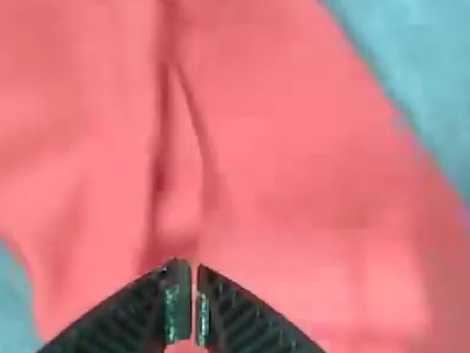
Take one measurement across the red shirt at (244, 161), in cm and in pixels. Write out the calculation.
Real size ≈ 14.8 cm
Endpoints: (37, 323), (366, 67)
Size in the image = sqrt((366 - 37)^2 + (323 - 67)^2) = 417 px
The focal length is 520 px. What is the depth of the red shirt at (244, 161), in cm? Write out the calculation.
Distance from the camera = focal length * real size / size in the image = 520 * 14.8 / 417 = 18.5 cm
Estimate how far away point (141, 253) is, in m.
0.186
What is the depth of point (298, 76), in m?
0.164
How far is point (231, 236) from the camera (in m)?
0.185
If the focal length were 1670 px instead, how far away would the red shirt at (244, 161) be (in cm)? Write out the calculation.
Distance from the camera = focal length * real size / size in the image = 1670 * 14.8 / 417 = 59.3 cm
